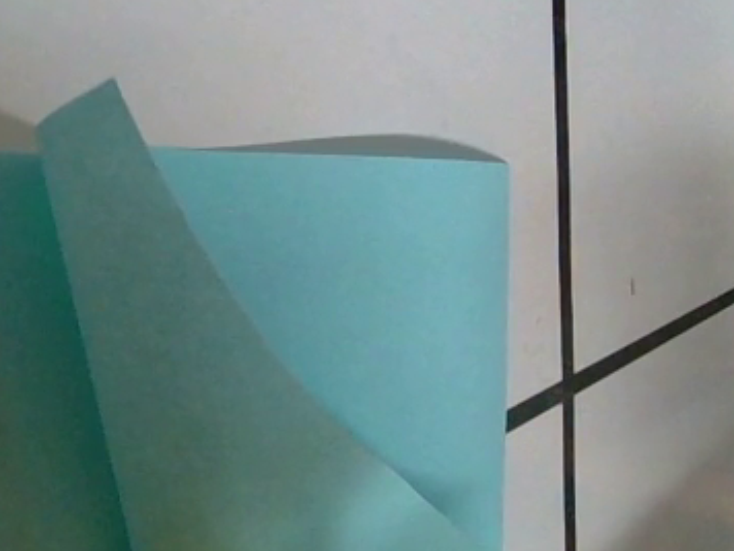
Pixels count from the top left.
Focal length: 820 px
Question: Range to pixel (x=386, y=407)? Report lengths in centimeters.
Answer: Looks like 10.8 cm.

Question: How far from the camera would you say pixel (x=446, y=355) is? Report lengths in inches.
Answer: 4.6 in or so.

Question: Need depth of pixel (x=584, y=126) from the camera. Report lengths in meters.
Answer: I'd estimate 0.143 m.

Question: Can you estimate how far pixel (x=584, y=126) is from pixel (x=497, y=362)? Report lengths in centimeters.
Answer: The distance is about 4.5 cm.

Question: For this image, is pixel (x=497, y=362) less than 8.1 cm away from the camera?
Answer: nope

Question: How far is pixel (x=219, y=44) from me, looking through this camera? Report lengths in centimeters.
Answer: Around 8.6 cm.

